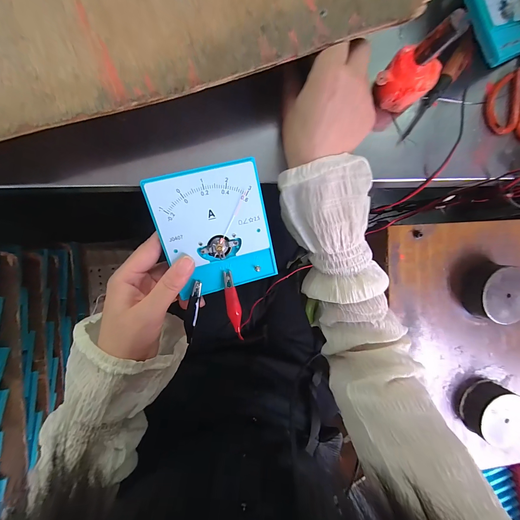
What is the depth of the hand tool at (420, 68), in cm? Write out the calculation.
Edge pixels: (467, 16), (376, 107)
Actual size parallel to the image plane ≈ 11.7 cm
Size in pixels = √((467 - 376)² + (107 - 16)²) = 129 px
Focal length ≈ 250 px
Depth = focal length × actual size / size in pixels = 250 × 11.7 / 129 = 22.7 cm
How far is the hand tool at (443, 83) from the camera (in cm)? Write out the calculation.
Edge pixels: (472, 38), (400, 142)
Actual size parallel to the image plane ≈ 13.6 cm
Size in pixels = √((472 - 400)² + (142 - 38)²) = 126 px
Depth = focal length × actual size / size in pixels = 250 × 13.6 / 126 = 27.0 cm
